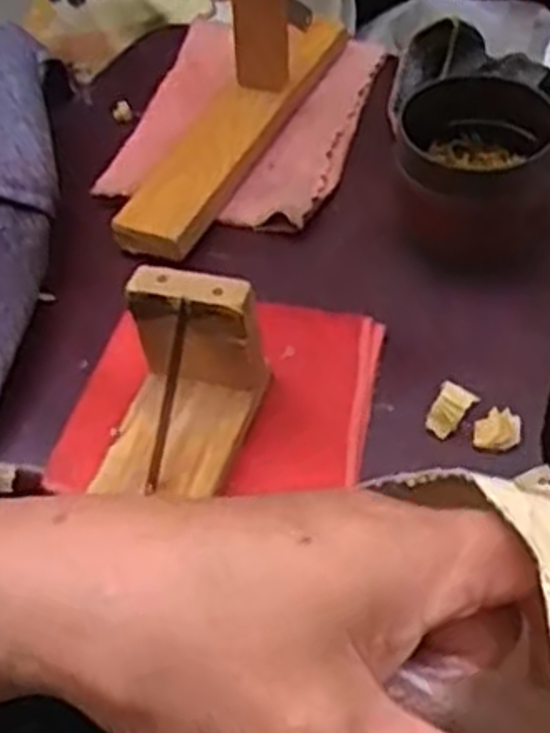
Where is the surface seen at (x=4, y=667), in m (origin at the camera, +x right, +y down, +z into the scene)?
(-0.057, 0.064, 0.223)

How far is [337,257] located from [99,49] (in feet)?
1.38

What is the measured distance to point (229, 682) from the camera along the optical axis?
216 mm

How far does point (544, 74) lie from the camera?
62.9 cm

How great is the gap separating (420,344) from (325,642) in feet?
1.25

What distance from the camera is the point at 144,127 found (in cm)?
72.5

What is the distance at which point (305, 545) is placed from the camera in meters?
0.23

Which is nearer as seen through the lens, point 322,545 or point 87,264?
point 322,545

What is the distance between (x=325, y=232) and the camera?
25.69 inches

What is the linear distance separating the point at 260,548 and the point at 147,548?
0.03 meters

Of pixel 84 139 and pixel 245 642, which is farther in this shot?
pixel 84 139

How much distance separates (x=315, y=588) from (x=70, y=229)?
1.497 ft

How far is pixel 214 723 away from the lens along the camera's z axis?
0.22 metres

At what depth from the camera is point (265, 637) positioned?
21.8 cm

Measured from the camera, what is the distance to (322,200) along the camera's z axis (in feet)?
2.17

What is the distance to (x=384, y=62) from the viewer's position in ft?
2.51

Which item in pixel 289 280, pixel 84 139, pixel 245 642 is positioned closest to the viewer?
pixel 245 642

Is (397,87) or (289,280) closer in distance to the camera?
(289,280)

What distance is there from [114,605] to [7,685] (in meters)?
0.03

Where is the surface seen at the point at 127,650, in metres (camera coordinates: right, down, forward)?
(-0.031, 0.059, 0.218)

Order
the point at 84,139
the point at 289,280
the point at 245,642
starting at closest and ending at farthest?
the point at 245,642 < the point at 289,280 < the point at 84,139

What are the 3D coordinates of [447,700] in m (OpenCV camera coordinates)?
(0.043, 0.084, 0.256)

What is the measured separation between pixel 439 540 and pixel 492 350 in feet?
1.17
